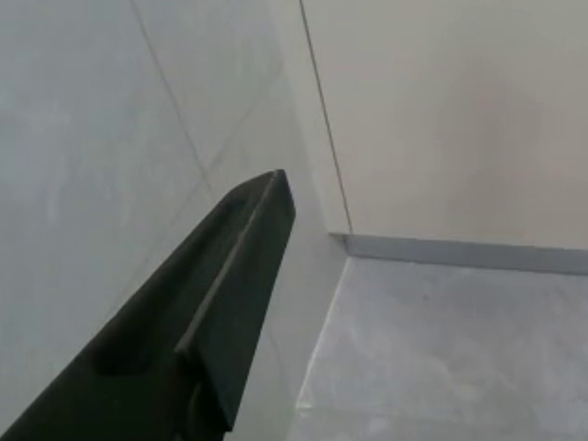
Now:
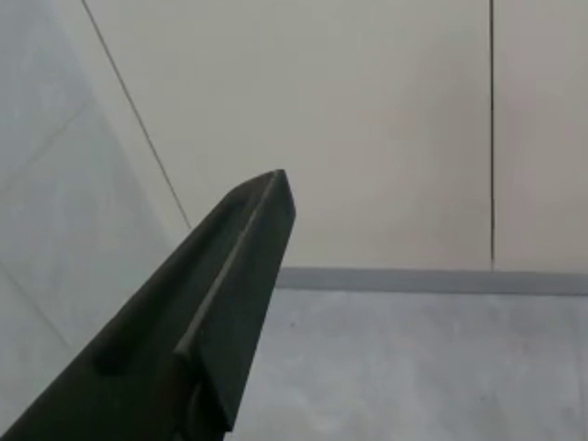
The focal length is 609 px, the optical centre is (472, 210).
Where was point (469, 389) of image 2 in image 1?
out of view
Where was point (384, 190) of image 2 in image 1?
[544, 167]
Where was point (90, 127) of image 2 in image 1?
[281, 92]
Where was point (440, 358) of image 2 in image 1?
[573, 336]
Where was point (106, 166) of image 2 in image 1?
[289, 131]
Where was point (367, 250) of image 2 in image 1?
[513, 226]
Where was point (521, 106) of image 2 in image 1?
out of view
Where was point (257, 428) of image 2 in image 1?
[403, 393]
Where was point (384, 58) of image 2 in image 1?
[576, 36]
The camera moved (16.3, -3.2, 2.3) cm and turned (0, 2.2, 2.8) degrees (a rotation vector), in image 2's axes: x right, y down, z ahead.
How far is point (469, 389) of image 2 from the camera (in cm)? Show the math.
Match in image 1: out of view, so can't triangulate
Depth by eye ~ 79.7 cm
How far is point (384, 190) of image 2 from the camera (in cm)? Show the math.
Match in image 1: (544, 167)
Lens distortion: small
Corrected for the turn = (544, 167) rotated by (0, -2.2, -2.8) degrees = (518, 164)
Shift in x = 518 - 384 = 134 px
Pixels from centre = 518 - 472 = 46 px
Depth = (focal length * move right - pixels from centre * move ahead) / shift = (609 * 16.3 - 46 * 2.3) / 134 = (9926.7 - 105.8) / 134 = 9820.9 / 134 = 73.3 cm
